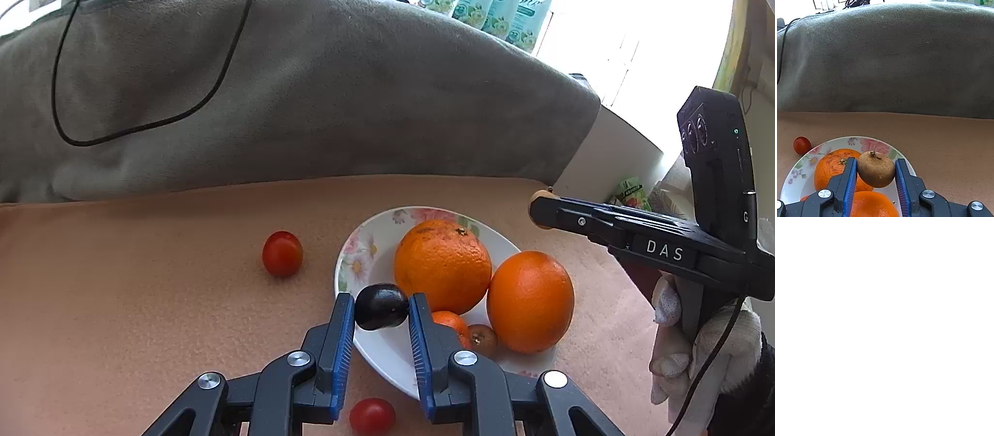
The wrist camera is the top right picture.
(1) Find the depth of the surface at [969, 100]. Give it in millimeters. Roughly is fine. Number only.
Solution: 231
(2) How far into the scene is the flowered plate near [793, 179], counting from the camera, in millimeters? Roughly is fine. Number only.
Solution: 187
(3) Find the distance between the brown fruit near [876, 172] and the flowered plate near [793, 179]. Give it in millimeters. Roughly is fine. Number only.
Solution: 158
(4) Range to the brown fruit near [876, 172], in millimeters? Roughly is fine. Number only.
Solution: 104
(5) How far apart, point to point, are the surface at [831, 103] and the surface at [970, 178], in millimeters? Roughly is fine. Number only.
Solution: 251
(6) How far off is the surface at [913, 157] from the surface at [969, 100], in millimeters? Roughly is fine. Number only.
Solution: 123
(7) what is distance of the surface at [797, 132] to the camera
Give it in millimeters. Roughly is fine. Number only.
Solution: 296
